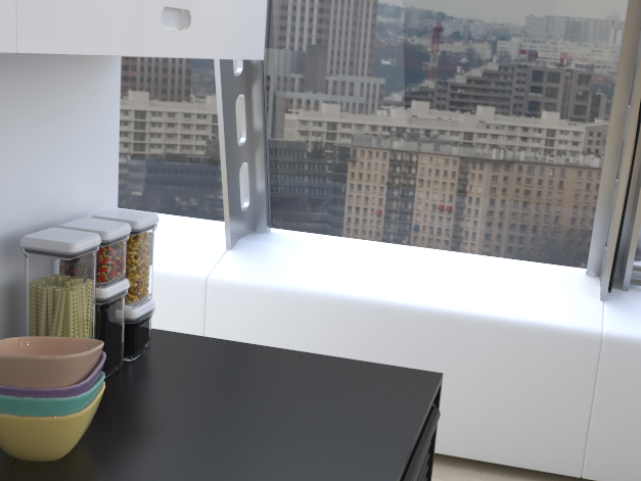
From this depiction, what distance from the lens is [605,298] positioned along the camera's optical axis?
11.2 ft

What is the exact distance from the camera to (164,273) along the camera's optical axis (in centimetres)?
368

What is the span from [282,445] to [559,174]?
2277mm

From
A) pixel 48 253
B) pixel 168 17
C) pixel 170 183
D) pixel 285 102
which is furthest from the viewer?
pixel 170 183

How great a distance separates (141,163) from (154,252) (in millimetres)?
513

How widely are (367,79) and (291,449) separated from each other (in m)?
2.26

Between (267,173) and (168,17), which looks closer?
(168,17)

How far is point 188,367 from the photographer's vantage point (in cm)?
200

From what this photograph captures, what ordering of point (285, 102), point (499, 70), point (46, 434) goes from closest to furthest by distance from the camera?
point (46, 434)
point (499, 70)
point (285, 102)

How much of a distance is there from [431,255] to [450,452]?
2.77 ft

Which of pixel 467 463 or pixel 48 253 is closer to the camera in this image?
pixel 48 253

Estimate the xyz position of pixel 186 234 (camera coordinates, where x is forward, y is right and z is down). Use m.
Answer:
(3.93, -0.57, -0.03)

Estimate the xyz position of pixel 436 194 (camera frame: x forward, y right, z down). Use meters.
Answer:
(3.76, 0.48, -0.19)

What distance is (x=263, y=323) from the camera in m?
3.60

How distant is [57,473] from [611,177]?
2.61m

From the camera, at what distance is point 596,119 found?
3.43 metres

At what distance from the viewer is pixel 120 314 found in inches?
75.6

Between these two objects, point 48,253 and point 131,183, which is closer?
point 48,253

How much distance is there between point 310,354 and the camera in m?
2.13

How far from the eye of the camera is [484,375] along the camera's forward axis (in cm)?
339

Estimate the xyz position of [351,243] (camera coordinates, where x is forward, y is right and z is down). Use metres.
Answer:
(3.97, 0.14, 0.01)

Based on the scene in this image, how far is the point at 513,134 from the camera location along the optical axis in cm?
355

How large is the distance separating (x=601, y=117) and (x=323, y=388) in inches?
78.8
